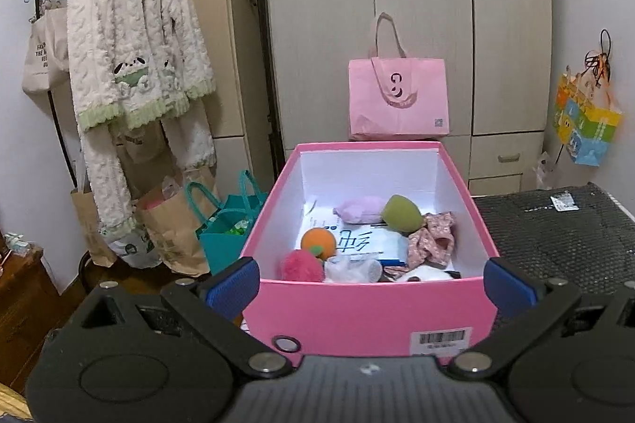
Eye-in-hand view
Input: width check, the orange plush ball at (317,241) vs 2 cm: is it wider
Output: yes
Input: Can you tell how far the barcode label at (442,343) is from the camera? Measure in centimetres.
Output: roughly 26.1 cm
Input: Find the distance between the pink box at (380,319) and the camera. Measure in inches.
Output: roughly 9.7 in
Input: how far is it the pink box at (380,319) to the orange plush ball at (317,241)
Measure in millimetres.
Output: roughly 154 mm
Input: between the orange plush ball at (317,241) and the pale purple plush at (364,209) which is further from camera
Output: the pale purple plush
